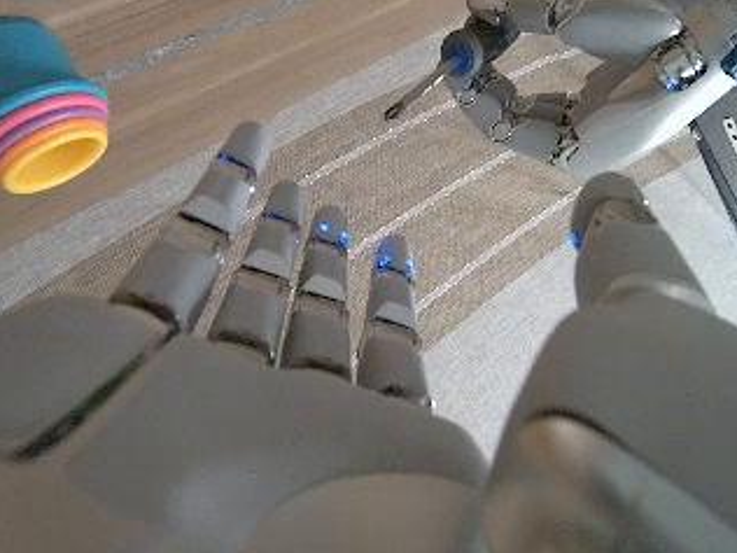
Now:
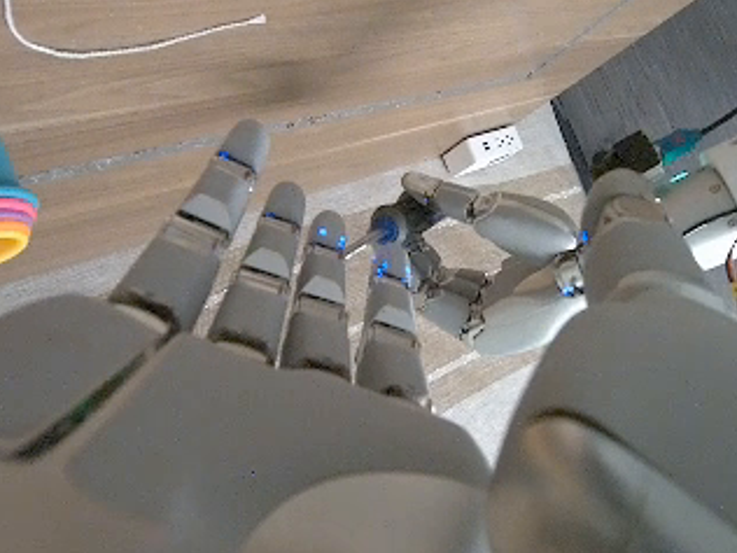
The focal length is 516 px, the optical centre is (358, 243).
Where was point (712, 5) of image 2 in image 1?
out of view
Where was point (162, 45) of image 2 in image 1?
out of view
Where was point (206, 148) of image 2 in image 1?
[253, 24]
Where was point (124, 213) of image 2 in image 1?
[179, 117]
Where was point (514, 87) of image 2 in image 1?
out of view
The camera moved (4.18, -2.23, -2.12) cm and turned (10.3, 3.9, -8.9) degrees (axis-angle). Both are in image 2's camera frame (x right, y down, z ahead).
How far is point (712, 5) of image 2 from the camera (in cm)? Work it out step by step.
In image 1: out of view, so can't triangulate
Estimated depth ~ 150.2 cm
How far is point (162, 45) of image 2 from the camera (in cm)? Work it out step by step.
In image 1: out of view, so can't triangulate
Estimated depth ~ 29.5 cm
